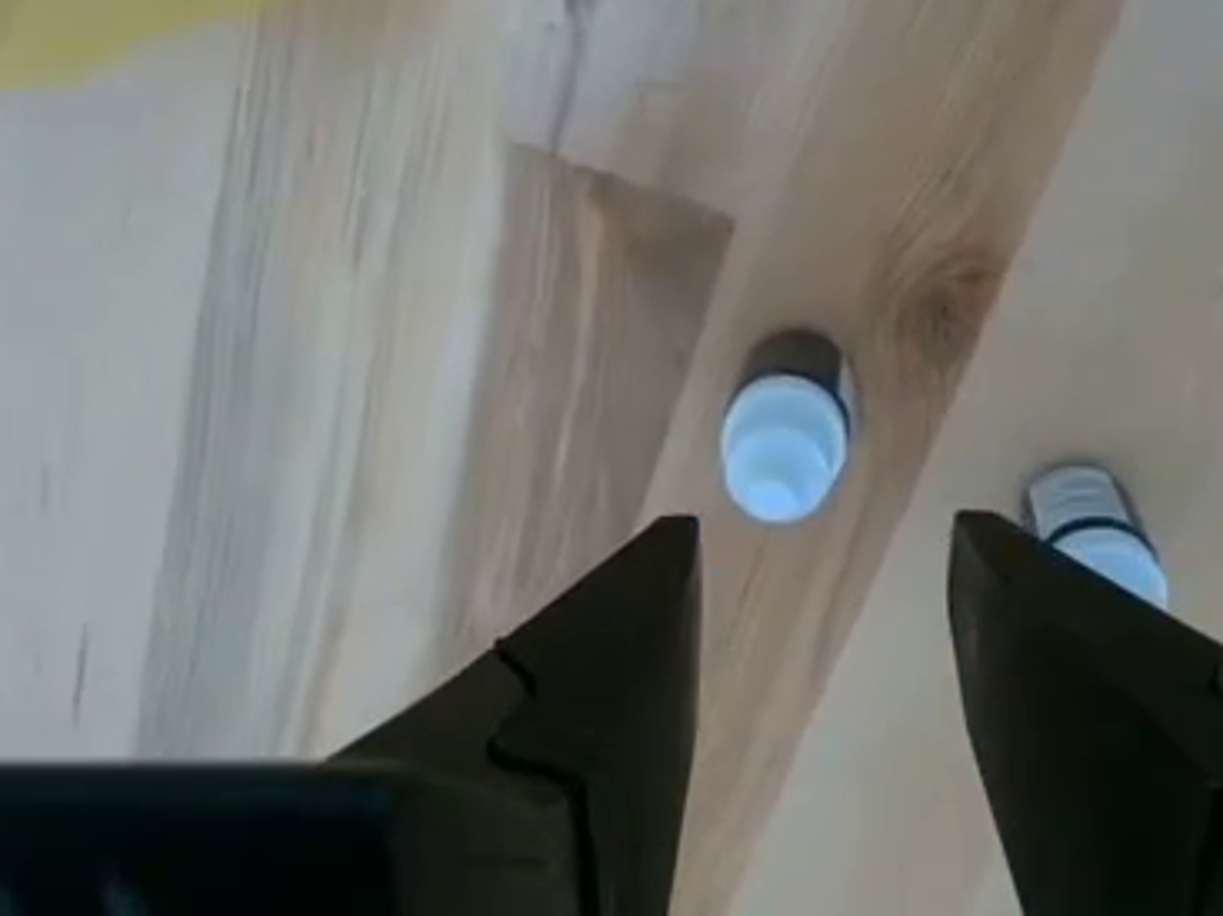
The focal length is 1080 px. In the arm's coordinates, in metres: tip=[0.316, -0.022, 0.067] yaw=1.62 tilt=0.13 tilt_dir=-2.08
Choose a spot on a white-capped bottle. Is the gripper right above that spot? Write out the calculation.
White-capped bottle: pixel (788, 431)
Going straight down, the gripper lands at: (842, 418)
Error right in the image ~ -0.008 m
Error up in the image ~ -0.001 m
Image right, in the arm's axes = (cos(yaw), sin(yaw)) = (cos(1.62), sin(1.62)) = (-0.049, 0.999)
Image up, in the arm's axes = (-sin(yaw), cos(yaw)) = (-0.999, -0.049)
Move = error right * image right + error up * image up = -0.008 * (-0.049, 0.999) + (-0.001) * (-0.999, -0.049) = (0.001, -0.008) m
Target = tip + move = (0.316, -0.022) + (0.001, -0.008) = (0.317, -0.030) m
Distance to move = sqrt(0.001**2 + (-0.008)**2) = 0.008 m
Lined up (within 0.02 m)? 0.008 < 0.02, so yes
